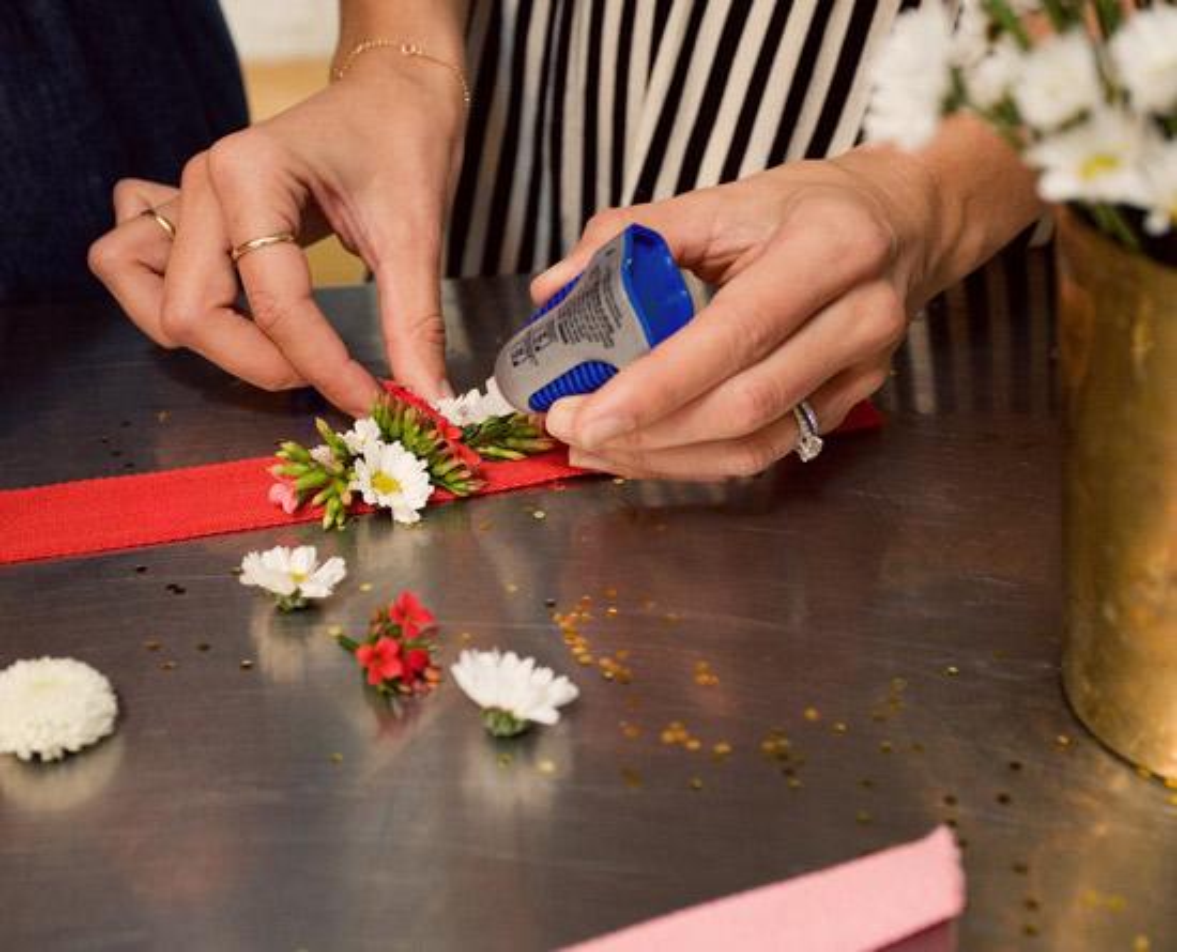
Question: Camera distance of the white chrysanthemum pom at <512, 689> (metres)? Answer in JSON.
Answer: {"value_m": 0.82}

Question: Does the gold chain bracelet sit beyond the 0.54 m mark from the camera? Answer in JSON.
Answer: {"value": true}

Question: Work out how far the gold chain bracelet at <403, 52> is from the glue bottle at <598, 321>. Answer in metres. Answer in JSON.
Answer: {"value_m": 0.28}

